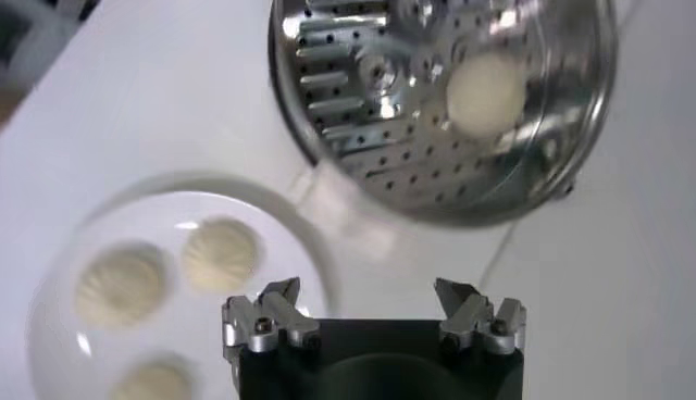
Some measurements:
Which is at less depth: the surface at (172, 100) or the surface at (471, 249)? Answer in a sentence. The surface at (172, 100) is closest.
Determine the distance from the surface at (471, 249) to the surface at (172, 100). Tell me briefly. Roughly 16.3 in in a straight line.
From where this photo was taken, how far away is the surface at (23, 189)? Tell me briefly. 14.2 in, roughly.
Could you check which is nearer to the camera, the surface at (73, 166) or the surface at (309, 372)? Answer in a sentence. The surface at (309, 372) is closer to the camera.
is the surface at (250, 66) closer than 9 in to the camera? Nope.
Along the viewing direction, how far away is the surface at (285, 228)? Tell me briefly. 16.1 in or so.
